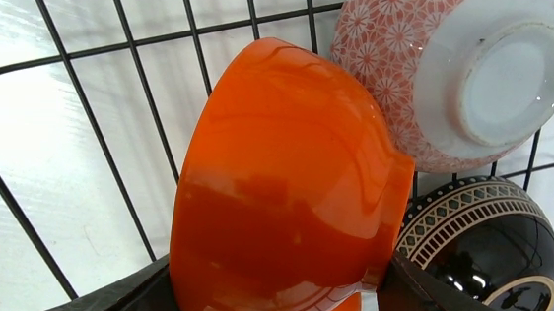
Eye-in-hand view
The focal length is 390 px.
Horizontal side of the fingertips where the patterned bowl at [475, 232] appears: right
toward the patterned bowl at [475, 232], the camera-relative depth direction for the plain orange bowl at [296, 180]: farther
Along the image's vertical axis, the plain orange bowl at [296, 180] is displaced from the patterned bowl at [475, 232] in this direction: up.
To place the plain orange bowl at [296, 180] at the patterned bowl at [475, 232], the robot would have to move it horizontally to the right in the image.
